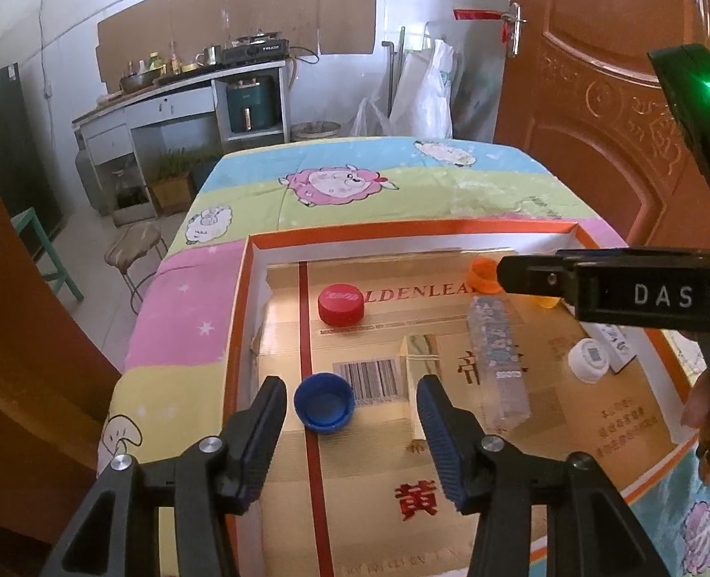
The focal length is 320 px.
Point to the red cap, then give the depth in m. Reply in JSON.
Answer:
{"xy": [340, 305], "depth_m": 0.195}

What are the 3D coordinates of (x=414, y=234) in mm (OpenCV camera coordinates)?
(46, -42, 240)

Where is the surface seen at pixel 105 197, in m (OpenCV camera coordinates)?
(-1.496, -0.565, 1.409)

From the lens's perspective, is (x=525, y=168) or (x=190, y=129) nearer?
(x=525, y=168)

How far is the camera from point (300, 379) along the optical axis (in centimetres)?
17.0

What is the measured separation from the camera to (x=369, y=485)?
0.13m

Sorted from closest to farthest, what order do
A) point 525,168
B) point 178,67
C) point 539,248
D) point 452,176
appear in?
point 539,248
point 452,176
point 525,168
point 178,67

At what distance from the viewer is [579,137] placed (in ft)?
1.82

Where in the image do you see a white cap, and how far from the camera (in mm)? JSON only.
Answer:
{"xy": [588, 360], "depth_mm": 160}

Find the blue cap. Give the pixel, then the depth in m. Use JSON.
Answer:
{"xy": [324, 401], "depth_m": 0.151}

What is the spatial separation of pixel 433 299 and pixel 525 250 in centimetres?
11.9

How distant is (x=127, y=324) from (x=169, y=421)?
118.3 centimetres

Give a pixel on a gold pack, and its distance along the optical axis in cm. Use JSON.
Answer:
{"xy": [420, 352], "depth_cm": 16.2}

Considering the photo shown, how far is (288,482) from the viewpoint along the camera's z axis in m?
0.13

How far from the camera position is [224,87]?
1.22 m

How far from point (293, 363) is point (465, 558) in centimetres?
14.4

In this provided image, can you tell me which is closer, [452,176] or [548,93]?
[452,176]

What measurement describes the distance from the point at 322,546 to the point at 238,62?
62.90 inches

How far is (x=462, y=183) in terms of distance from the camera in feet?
1.18

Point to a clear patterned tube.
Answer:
(498, 352)

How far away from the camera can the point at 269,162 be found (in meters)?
0.41

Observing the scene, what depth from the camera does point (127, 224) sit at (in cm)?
155.0

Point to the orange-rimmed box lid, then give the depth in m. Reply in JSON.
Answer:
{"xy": [241, 313], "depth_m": 0.180}
